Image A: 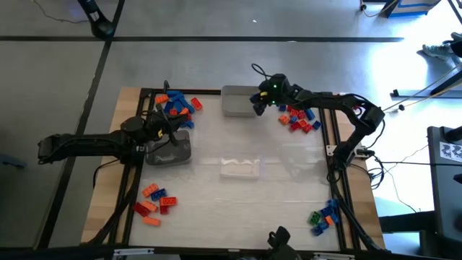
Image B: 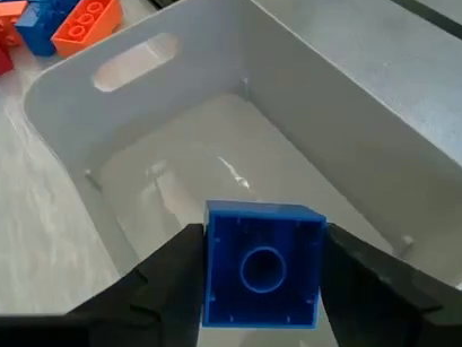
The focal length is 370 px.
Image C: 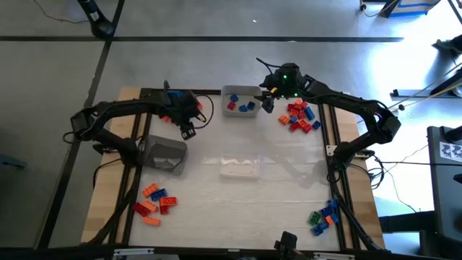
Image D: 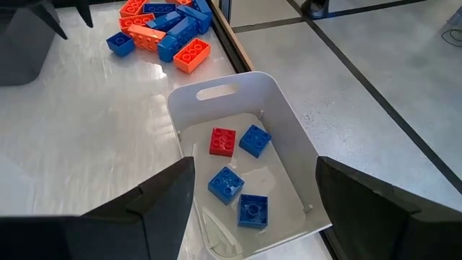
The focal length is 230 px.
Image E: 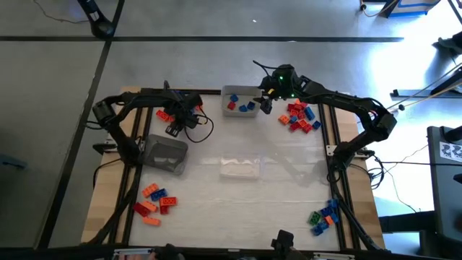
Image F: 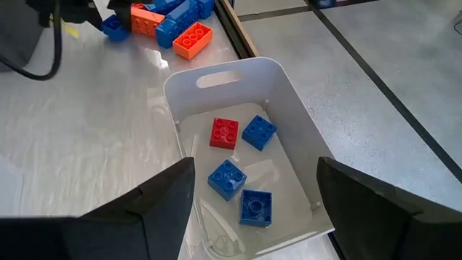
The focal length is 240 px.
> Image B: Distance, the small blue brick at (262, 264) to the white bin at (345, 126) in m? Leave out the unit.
0.110
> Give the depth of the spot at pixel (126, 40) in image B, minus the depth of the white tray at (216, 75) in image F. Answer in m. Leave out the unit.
-0.085
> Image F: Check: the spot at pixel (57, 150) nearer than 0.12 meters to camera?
nope
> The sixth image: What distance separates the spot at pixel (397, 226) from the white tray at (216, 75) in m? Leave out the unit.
0.255
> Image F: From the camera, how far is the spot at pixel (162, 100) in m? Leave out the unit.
0.337
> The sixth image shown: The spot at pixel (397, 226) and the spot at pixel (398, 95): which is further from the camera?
spot at pixel (398, 95)
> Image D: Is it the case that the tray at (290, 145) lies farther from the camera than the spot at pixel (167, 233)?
yep
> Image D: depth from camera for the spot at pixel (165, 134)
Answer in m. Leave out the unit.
0.335
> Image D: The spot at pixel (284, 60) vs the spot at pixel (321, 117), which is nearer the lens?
spot at pixel (321, 117)
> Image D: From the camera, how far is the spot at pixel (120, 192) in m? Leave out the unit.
0.286
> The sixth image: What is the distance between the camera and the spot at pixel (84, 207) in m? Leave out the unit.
0.256
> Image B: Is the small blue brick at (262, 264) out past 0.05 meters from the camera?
yep
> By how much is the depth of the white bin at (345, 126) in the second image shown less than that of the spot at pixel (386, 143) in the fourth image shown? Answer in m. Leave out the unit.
1.157
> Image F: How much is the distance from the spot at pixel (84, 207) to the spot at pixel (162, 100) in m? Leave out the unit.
0.163
